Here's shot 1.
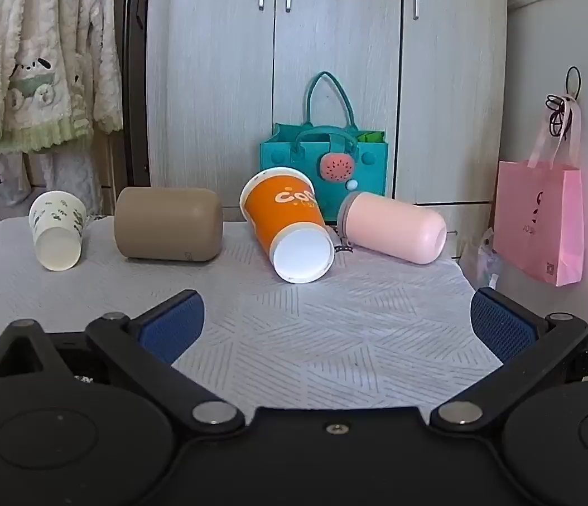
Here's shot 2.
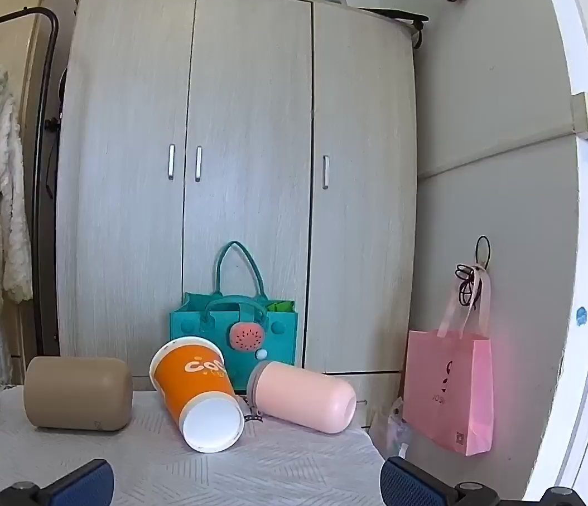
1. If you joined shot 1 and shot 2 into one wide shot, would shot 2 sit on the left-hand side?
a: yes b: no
b: no
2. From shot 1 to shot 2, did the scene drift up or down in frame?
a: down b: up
a: down
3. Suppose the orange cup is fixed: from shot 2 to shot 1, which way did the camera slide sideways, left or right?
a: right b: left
b: left
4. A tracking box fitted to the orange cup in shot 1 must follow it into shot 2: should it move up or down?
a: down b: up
a: down
